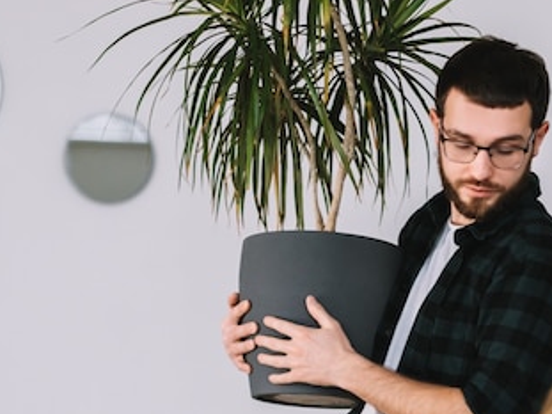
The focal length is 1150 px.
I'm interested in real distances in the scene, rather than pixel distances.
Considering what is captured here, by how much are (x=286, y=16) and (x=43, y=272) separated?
305 cm

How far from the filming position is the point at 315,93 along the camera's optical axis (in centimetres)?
193

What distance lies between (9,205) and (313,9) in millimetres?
3073

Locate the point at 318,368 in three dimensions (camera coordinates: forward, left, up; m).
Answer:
(1.60, -0.06, -0.23)

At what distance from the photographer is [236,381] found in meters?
4.83

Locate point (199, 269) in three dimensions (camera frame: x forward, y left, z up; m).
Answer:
(4.82, 0.32, -0.26)

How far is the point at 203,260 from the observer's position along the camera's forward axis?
4822 mm

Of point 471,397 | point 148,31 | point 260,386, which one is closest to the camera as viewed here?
point 471,397

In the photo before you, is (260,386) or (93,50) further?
(93,50)

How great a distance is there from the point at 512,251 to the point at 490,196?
0.08 metres

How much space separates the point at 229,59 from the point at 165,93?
2.66 meters

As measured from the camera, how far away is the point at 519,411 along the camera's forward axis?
1.46 meters

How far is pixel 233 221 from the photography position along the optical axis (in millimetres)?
4825

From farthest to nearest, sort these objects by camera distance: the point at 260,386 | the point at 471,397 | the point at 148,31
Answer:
the point at 148,31 > the point at 260,386 > the point at 471,397

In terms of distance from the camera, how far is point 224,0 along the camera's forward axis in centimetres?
205

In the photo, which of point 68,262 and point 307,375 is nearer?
point 307,375

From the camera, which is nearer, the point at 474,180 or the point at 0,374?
the point at 474,180

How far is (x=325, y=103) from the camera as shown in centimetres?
206

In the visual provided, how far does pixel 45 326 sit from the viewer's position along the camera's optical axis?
4.82 m

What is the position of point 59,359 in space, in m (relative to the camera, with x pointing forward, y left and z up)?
(4.82, 0.89, -0.63)

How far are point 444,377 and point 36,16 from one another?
3627mm

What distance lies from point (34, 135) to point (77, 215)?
367 millimetres

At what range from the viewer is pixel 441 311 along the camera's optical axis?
1.58 metres
